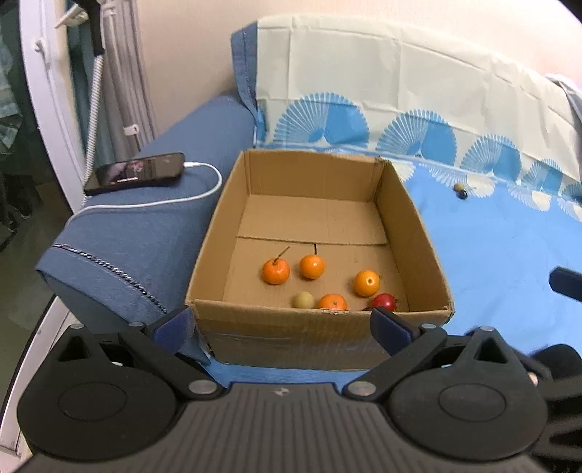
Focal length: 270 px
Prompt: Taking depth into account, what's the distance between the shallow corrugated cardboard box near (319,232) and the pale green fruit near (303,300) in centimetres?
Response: ~15.7 cm

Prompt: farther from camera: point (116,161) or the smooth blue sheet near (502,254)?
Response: Point (116,161) is deeper.

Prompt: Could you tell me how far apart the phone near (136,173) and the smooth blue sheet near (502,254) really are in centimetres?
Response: Straight line: 72.9 cm.

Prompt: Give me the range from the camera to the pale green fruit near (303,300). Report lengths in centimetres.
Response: Looks like 35.8 cm.

